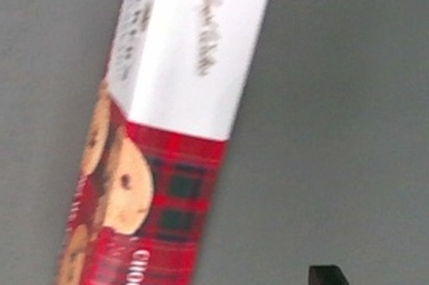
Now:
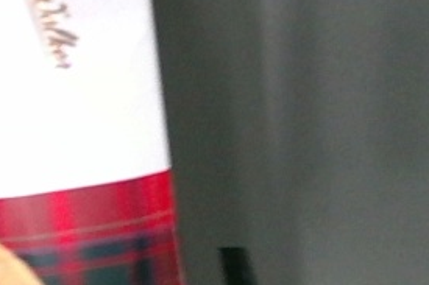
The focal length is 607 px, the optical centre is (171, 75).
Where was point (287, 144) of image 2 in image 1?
[260, 142]
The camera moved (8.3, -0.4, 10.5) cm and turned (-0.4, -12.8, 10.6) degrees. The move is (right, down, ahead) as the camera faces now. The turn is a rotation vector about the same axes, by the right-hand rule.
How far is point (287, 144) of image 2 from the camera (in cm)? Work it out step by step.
Same point in image 1: (260, 142)
Lens distortion: small
With the camera's turn undone = (260, 142) rotated by (0.4, 12.8, -10.6) degrees = (416, 110)
Parallax in x = 416 - 287 = 129 px
Pixels from centre = 416 - 171 = 245 px
Depth = (focal length * move right - pixels from centre * move ahead) / parallax = (607 * 8.3 - 245 * 10.5) / 129 = (5038.1 - 2572.5) / 129 = 2465.6 / 129 = 19.1 cm
